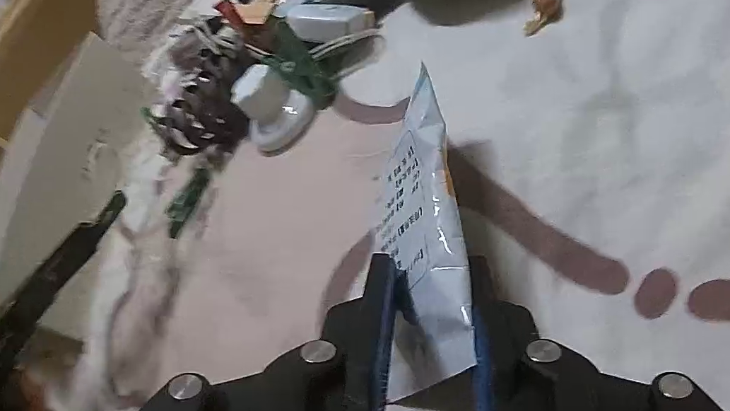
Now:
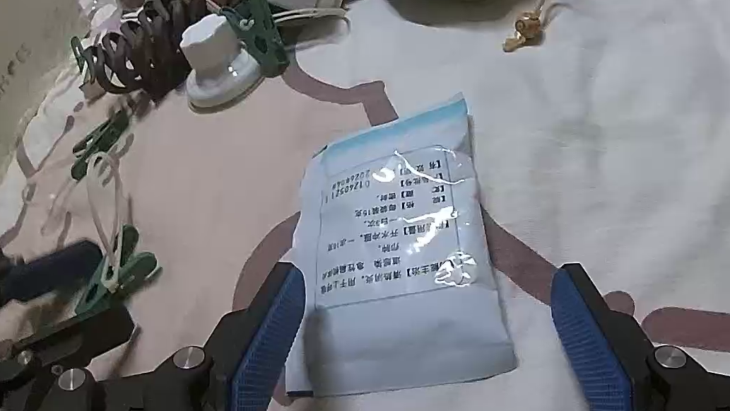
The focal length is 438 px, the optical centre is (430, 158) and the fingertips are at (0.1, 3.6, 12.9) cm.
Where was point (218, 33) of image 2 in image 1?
[265, 82]
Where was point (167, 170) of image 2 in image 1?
[249, 215]
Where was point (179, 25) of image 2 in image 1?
[231, 80]
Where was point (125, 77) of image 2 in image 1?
[195, 137]
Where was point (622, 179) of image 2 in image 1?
[659, 147]
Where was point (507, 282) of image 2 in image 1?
[546, 275]
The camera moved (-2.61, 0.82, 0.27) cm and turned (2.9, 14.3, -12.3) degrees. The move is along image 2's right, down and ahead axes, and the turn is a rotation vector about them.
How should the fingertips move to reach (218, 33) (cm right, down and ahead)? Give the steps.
Match in image 1: (265, 82)
Lens distortion: too large to triangulate
Depth by eye ≈ 19.8 cm
Right of the camera ≈ -10.8 cm
Down from the camera ≈ -6.4 cm
Offset = (right, down, depth) - fingertips = (-10.8, -6.4, 19.8) - (0.1, 3.6, 12.9) = (-10.9, -10.0, 6.9) cm
Would the fingertips close on that exact spot? no
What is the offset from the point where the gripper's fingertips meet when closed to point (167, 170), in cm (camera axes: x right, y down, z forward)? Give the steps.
Match in image 1: (249, 215)
Lens distortion: too large to triangulate
Depth by eye ≈ 18.9 cm
Right of the camera ≈ -13.1 cm
Down from the camera ≈ 0.6 cm
Offset = (right, down, depth) - fingertips = (-13.1, 0.6, 18.9) - (0.1, 3.6, 12.9) = (-13.2, -3.0, 6.0) cm
Would the fingertips close on that exact spot? no
